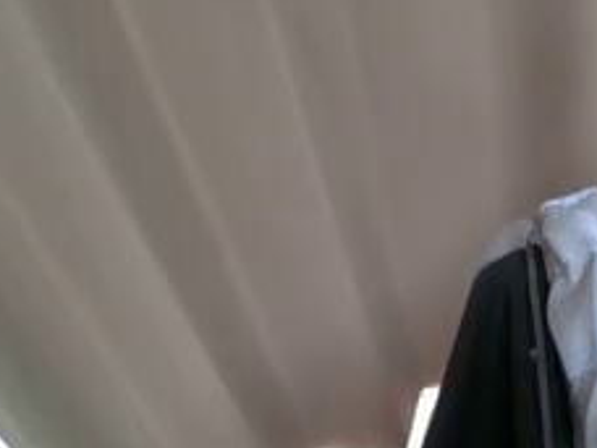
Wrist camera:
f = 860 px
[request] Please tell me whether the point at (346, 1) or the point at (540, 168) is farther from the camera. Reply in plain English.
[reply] It would be the point at (540, 168).
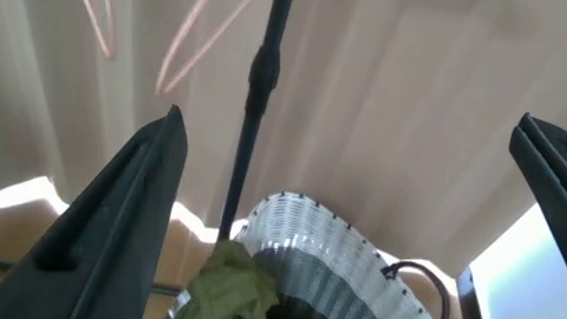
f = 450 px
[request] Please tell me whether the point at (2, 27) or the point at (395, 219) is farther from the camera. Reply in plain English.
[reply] It would be the point at (395, 219).
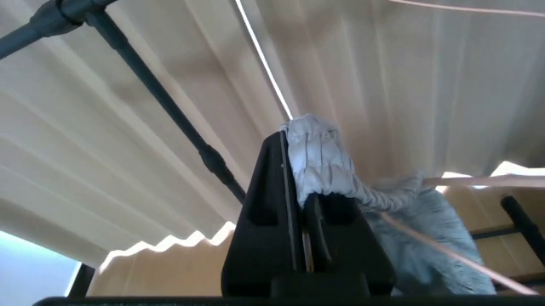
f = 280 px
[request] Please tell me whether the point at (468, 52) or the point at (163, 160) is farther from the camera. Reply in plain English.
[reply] It would be the point at (163, 160).
